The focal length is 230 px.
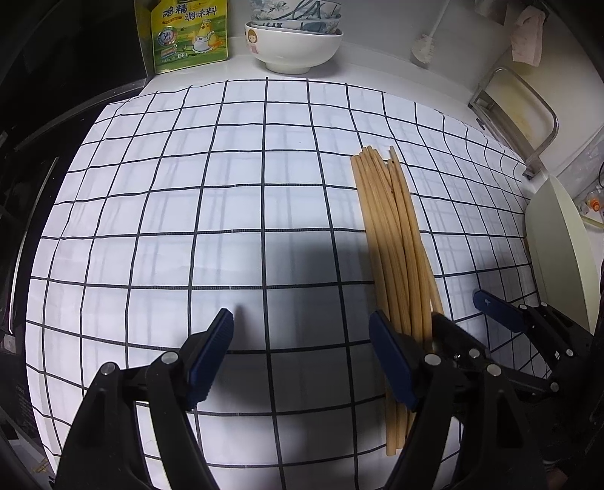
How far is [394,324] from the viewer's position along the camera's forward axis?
139 millimetres

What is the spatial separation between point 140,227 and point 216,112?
0.466ft

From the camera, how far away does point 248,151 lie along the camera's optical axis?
18.1cm

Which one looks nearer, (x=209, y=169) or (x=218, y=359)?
(x=218, y=359)

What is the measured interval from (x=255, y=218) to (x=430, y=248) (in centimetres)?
14.2

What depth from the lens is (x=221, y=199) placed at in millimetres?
160

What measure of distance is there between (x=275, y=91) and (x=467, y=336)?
0.288 meters

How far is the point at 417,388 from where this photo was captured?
0.064 metres

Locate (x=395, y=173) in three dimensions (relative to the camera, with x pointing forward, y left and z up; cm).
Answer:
(19.2, -8.6, 7.3)

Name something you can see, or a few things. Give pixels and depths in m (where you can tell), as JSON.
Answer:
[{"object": "cream board", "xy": [559, 257]}, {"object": "green-yellow seasoning pouch", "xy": [190, 35]}, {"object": "metal rack", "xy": [516, 109]}, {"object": "white checked cloth", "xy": [227, 212], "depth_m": 0.157}]

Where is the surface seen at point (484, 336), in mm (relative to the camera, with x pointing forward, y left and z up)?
(149, -165, -75)

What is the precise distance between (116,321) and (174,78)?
340 mm

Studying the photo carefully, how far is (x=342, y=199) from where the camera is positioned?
0.175 m

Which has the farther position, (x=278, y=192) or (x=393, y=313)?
(x=278, y=192)

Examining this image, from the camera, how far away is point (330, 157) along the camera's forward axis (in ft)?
0.629

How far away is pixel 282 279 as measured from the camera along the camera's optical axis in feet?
0.473

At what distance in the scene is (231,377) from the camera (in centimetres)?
11.6

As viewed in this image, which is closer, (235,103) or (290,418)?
(290,418)
